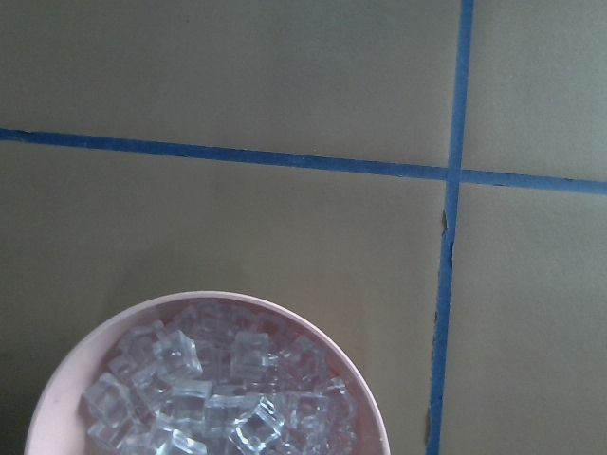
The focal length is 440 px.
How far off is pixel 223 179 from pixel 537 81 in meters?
0.259

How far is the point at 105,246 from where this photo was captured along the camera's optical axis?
0.345m

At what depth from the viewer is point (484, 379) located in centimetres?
33.7

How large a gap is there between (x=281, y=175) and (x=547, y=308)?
0.230 metres

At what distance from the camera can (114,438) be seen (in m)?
0.281

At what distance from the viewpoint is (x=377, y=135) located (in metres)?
0.344

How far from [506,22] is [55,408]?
0.416m

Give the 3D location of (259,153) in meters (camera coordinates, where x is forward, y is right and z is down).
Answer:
(0.345, -0.036, -0.058)

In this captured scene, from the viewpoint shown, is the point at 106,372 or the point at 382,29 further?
the point at 382,29

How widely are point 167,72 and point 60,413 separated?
0.253 metres

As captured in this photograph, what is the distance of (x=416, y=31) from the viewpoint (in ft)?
1.138

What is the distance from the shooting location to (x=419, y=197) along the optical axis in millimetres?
342

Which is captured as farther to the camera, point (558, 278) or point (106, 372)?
point (558, 278)

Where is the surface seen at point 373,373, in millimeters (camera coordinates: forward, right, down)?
(338, 53, 114)

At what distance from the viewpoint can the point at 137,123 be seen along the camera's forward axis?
1.142 ft

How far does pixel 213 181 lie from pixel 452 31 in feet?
0.731

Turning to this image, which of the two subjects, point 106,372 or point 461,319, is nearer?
point 106,372

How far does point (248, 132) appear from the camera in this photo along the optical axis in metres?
0.346

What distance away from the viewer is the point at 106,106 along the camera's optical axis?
349mm

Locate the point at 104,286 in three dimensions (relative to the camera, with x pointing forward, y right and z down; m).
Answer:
(0.344, -0.157, 0.048)

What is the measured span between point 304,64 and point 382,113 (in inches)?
2.85
